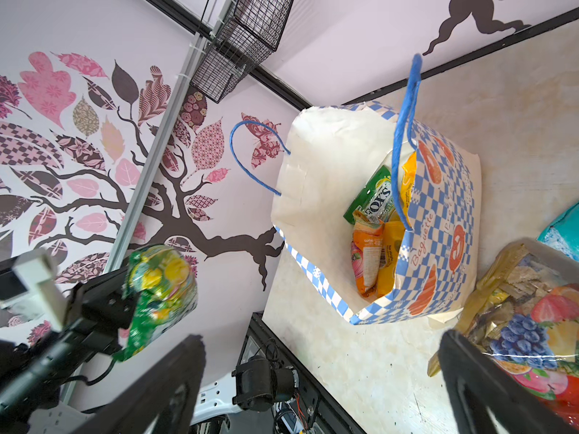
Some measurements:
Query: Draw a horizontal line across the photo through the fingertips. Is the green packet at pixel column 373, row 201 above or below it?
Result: above
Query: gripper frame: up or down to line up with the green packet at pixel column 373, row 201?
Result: down
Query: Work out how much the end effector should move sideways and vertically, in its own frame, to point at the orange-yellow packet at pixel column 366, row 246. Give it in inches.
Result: right by 2.9 / down by 6.2
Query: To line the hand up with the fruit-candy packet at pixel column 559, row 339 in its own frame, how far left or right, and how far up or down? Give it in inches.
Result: right by 9.0 / down by 4.9
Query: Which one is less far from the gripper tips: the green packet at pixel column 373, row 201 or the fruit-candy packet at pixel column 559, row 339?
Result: fruit-candy packet
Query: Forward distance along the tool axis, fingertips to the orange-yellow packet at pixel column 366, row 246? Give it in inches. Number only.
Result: 11.5
